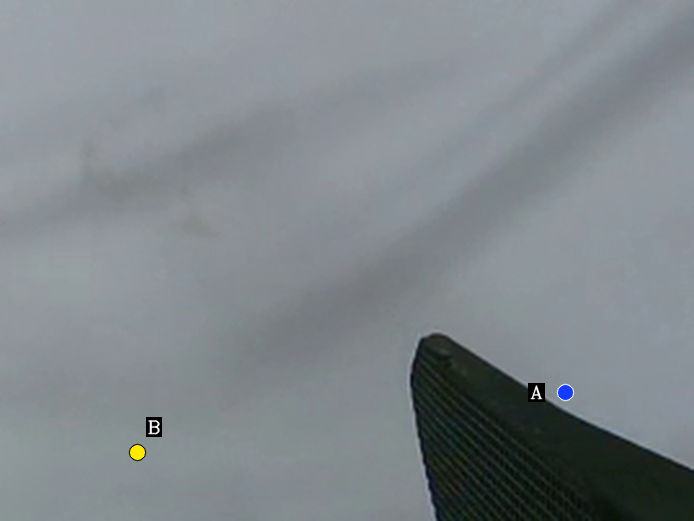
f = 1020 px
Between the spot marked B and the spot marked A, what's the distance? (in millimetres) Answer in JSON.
{"estimate_mm": 119}

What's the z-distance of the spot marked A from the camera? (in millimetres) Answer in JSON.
{"estimate_mm": 276}

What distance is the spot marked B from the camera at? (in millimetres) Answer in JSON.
{"estimate_mm": 289}

